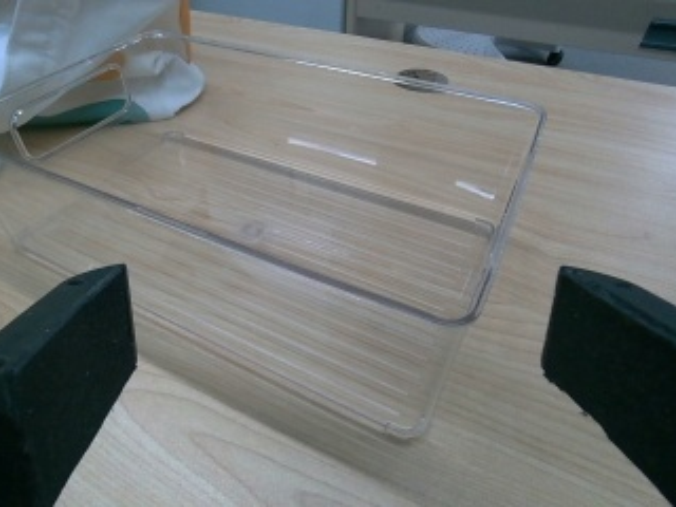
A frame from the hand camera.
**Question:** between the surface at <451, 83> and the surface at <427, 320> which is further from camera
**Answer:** the surface at <451, 83>

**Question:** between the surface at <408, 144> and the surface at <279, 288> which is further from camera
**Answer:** the surface at <408, 144>

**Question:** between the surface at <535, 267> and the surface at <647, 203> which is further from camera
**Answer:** the surface at <647, 203>

